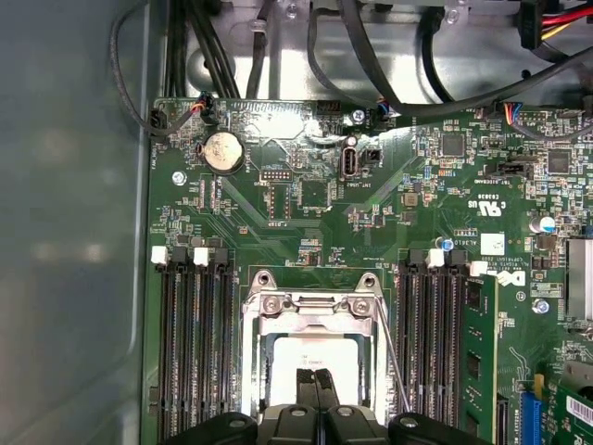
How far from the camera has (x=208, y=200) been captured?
195mm

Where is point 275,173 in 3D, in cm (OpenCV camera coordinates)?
(-1.1, -2.8, 19.6)

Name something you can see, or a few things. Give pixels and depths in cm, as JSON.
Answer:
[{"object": "cpu cover", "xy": [310, 304], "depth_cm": 18.8}]

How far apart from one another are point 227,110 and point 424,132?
0.352 ft

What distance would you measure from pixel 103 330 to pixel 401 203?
0.512 ft

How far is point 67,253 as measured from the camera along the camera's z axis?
0.431 feet

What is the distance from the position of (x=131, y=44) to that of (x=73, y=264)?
11.0 cm

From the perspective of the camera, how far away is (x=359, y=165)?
19.6 cm

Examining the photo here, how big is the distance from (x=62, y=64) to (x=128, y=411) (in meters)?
0.160

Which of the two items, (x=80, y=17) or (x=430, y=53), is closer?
(x=80, y=17)

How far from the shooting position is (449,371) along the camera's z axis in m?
0.190

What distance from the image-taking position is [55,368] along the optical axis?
126mm

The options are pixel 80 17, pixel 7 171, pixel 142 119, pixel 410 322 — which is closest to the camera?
pixel 7 171

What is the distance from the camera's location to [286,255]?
195 mm

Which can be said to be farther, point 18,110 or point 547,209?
point 547,209

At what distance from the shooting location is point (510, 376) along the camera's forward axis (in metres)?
0.194

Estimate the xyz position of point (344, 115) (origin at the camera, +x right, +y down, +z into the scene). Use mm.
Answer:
(25, -60, 197)

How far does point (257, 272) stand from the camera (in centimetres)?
19.4
